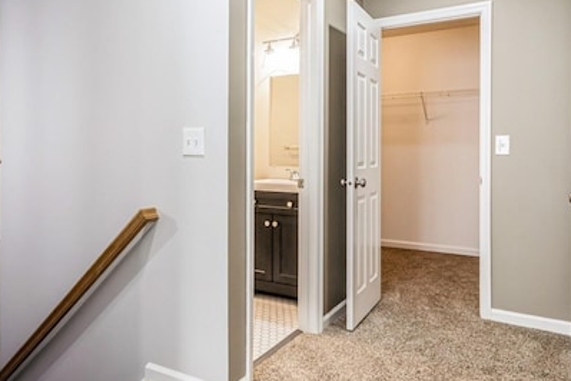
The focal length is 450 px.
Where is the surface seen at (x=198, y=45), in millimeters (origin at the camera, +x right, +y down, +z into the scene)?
(-402, -667, 1994)

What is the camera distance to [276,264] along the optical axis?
140 inches

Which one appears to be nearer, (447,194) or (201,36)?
(201,36)

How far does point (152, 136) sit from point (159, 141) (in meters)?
0.05

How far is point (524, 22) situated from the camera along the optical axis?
9.73 ft

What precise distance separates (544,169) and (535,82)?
0.56m

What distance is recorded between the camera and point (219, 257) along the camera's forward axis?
2027 millimetres

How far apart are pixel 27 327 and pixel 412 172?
4161 mm

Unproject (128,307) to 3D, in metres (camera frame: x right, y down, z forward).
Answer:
(-0.81, 0.59, 2.31)

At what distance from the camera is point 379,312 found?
3.27 m

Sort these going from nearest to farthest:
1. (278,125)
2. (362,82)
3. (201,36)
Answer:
(201,36) < (362,82) < (278,125)

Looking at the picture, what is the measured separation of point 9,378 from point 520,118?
365 centimetres

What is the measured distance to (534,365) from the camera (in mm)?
2549

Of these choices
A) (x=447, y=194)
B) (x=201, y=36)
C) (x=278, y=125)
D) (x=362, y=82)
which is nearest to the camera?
(x=201, y=36)

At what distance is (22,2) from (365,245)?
2724 millimetres

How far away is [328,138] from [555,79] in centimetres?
147

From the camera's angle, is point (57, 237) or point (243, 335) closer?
point (243, 335)

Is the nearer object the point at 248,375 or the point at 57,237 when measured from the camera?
the point at 248,375

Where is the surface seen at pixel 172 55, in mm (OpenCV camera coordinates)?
(-542, -648, 2075)

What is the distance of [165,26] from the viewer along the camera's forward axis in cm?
209

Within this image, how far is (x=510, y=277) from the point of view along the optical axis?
3.14 metres

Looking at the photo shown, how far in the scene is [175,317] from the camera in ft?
7.12

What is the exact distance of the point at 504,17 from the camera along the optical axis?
302cm
